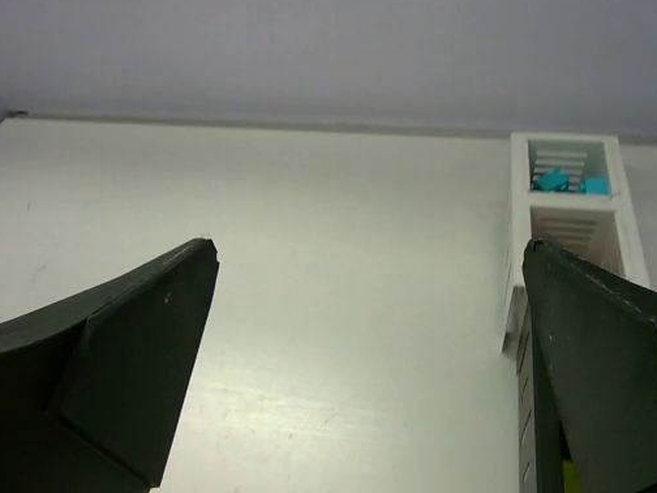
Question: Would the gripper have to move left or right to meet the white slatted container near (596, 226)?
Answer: right

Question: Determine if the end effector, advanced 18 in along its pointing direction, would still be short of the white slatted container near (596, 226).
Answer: no

